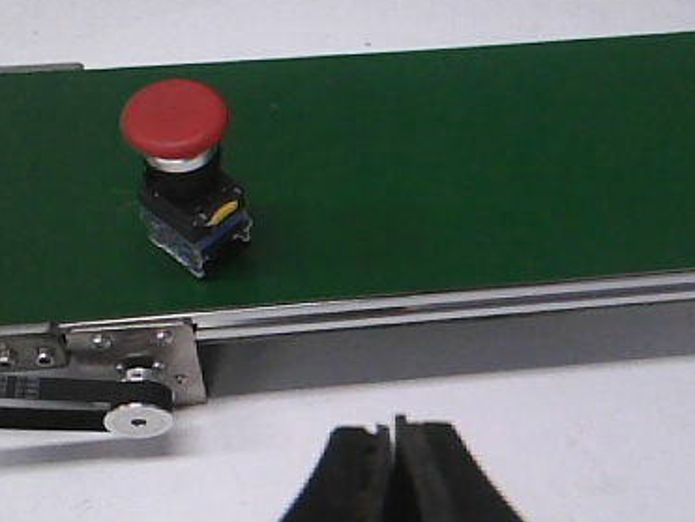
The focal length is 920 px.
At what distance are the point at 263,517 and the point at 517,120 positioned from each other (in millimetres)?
215

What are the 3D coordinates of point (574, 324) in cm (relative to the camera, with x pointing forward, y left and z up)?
(44.7, -11.2, -3.1)

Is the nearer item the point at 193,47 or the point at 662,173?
the point at 662,173

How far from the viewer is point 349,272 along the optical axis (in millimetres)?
382

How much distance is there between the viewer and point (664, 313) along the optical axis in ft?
1.475

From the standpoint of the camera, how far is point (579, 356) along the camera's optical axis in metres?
0.436

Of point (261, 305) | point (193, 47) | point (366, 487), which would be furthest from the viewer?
point (193, 47)

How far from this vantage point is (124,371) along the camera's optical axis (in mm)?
387

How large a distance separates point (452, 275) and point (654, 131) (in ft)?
0.425

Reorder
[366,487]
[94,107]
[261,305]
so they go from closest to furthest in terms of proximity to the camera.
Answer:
[366,487]
[261,305]
[94,107]

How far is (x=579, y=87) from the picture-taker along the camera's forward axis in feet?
1.463

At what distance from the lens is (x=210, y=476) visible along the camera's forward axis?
15.83 inches

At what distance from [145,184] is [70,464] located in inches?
5.30

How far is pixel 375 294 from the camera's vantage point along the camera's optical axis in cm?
37.5

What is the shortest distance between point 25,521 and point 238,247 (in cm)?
14.5

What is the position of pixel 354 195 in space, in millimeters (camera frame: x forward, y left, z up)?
(407, -3, 29)

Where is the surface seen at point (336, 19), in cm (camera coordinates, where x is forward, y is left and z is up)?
(58.5, 0.7, 15.3)

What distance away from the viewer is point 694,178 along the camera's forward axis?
41.0 centimetres

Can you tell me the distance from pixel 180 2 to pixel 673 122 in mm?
322

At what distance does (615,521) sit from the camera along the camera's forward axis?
38.7 centimetres

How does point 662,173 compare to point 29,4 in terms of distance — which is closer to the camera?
point 662,173

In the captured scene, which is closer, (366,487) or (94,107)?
(366,487)

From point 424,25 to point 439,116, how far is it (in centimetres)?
16.7
